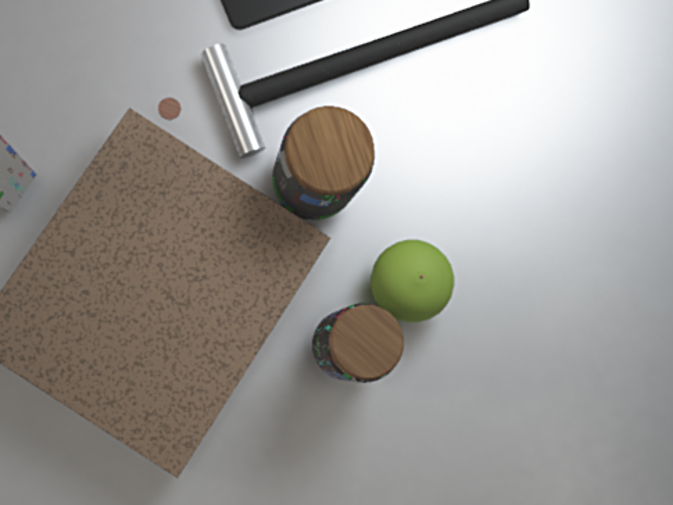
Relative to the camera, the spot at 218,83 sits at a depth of eighty-nine centimetres.
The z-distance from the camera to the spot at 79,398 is eighty-one centimetres.
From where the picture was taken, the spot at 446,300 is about eighty-six centimetres away.
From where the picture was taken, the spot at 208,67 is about eighty-nine centimetres away.
